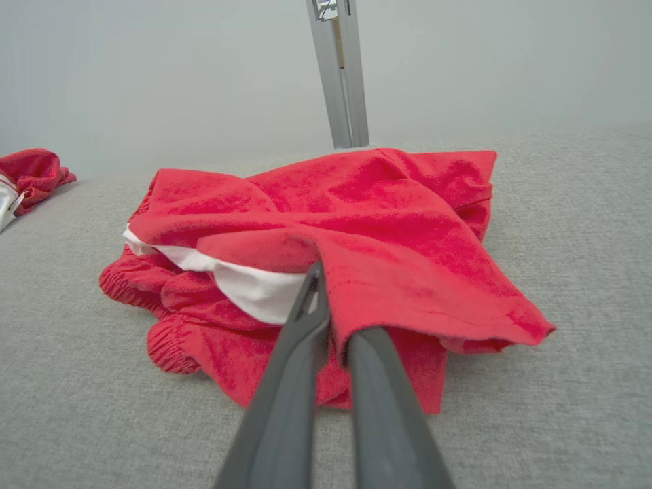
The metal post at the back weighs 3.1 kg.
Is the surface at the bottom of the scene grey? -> Yes, the surface is grey.
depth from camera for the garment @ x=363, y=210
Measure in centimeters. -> 17.8 cm
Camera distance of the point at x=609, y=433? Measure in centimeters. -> 12.9 cm
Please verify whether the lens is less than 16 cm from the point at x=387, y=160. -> Nope
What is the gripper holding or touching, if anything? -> A fold of red fabric.
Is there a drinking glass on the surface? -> No, there is no drinking glass on the surface.
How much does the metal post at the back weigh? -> The metal post at the back weighs 3.1 kg.
